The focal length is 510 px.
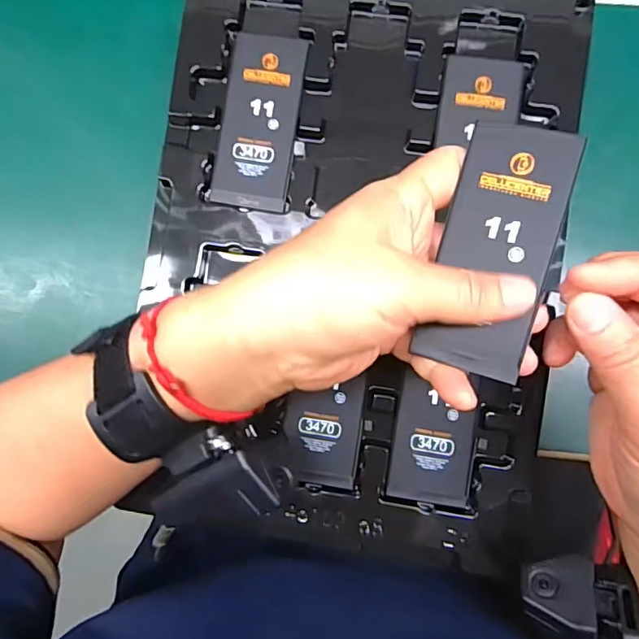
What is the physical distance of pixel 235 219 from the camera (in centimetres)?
29.1

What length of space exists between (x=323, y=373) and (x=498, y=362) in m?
0.070

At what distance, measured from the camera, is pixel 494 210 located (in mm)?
207

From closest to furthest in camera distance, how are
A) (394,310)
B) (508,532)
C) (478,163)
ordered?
(394,310)
(478,163)
(508,532)

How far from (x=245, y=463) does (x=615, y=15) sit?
36.1 centimetres

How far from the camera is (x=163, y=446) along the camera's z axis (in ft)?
0.720

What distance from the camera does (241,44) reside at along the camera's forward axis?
0.295 m

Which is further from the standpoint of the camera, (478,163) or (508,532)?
(508,532)

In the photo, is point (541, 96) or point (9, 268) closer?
point (541, 96)

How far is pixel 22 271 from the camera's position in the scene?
351mm

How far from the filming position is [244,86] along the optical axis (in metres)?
0.295

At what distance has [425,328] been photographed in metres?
0.213

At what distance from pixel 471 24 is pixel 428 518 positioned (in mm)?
274

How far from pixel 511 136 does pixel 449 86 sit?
3.88 inches

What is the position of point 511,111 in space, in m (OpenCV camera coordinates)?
(0.107, -0.115, 0.286)

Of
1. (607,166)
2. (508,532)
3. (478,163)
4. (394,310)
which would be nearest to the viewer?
(394,310)

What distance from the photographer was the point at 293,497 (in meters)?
0.284

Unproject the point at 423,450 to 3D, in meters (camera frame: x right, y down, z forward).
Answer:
(0.057, 0.072, 0.281)

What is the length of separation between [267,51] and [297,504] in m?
0.256

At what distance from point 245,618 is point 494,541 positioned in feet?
0.451

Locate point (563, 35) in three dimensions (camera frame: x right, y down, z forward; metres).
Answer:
(0.134, -0.156, 0.282)

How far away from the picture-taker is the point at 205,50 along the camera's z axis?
11.57 inches

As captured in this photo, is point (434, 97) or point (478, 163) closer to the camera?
point (478, 163)
